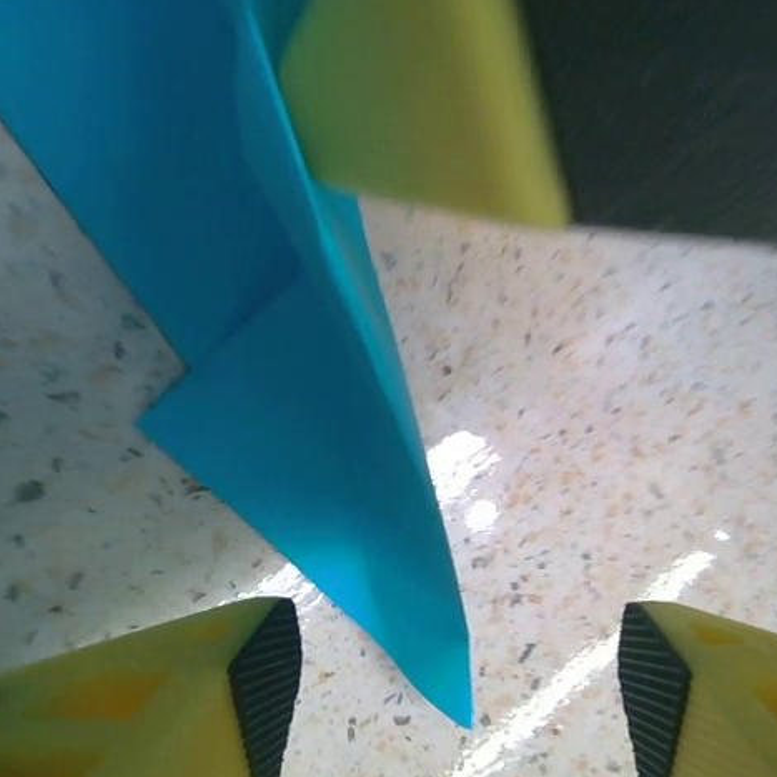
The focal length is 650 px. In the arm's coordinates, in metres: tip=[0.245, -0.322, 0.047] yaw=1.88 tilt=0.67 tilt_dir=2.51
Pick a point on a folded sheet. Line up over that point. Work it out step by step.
Folded sheet: at (310, 411)
Where the gripper would land: (353, 551)
Gap right in the picture ≈ -0.008 m
Gap up in the picture ≈ 0.028 m
Picture right, in the arm's axes = (cos(yaw), sin(yaw)) = (cos(1.88), sin(1.88)) = (-0.304, 0.953)
Picture up, in the arm's axes = (-sin(yaw), cos(yaw)) = (-0.953, -0.304)
Move = gap right * picture right + gap up * picture up = -0.008 * (-0.304, 0.953) + 0.028 * (-0.953, -0.304) = (-0.024, -0.016) m
Goal = tip + move = (0.245, -0.322) + (-0.024, -0.016) = (0.221, -0.338) m
Distance to move = sqrt((-0.024)^2 + (-0.016)^2) = 0.029 m
Lined up before the move (within 0.02 m)? 0.029 >= 0.02, so no
